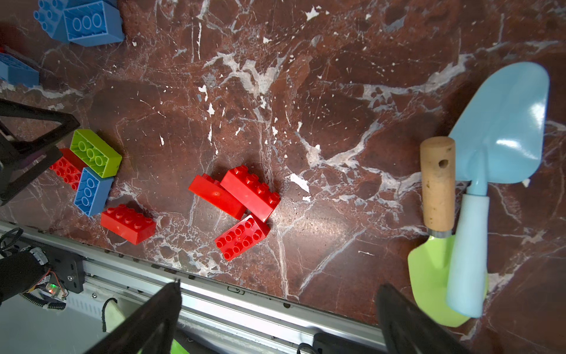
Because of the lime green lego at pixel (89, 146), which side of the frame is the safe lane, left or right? right
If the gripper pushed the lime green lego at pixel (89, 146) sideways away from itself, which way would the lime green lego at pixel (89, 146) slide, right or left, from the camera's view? left
